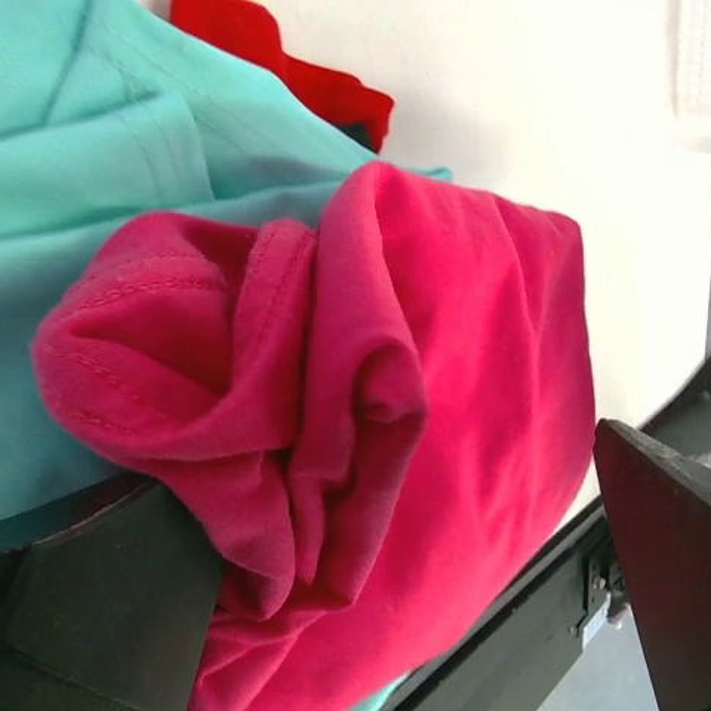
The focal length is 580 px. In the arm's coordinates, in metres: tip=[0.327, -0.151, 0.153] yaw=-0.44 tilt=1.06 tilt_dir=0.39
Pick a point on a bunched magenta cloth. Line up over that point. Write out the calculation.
Bunched magenta cloth: at (394, 430)
Where the gripper would land: (165, 367)
Error right in the picture ≈ -0.027 m (measured parallel to the ground, though from here the point appears right of the landing spot)
Error up in the picture ≈ 0.010 m (measured parallel to the ground, though from here the point appears below the landing spot)
Picture right, in the arm's axes = (cos(yaw), sin(yaw)) = (cos(-0.44), sin(-0.44)) = (0.905, -0.426)
Picture up, in the arm's axes = (-sin(yaw), cos(yaw)) = (0.426, 0.905)
Move = error right × picture right + error up × picture up = -0.027 × (0.905, -0.426) + 0.010 × (0.426, 0.905) = (-0.020, 0.021) m
Goal = tip + move = (0.327, -0.151) + (-0.020, 0.021) = (0.307, -0.130) m
Length of the move = √((-0.020)² + 0.021²) = 0.029 m
Already lined up (within 0.02 m)? 0.029 ≥ 0.02, so no
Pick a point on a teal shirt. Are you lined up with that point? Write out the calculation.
Teal shirt: at (98, 178)
Where the gripper would land: (165, 367)
Error right in the picture ≈ -0.050 m
Error up in the picture ≈ 0.062 m
Picture right, in the arm's axes = (cos(yaw), sin(yaw)) = (cos(-0.44), sin(-0.44)) = (0.905, -0.426)
Picture up, in the arm's axes = (-sin(yaw), cos(yaw)) = (0.426, 0.905)
Move = error right × picture right + error up × picture up = -0.050 × (0.905, -0.426) + 0.062 × (0.426, 0.905) = (-0.019, 0.077) m
Goal = tip + move = (0.327, -0.151) + (-0.019, 0.077) = (0.308, -0.074) m
Length of the move = √((-0.019)² + 0.077²) = 0.079 m
Lined up (within 0.02 m)? 0.079 ≥ 0.02, so no
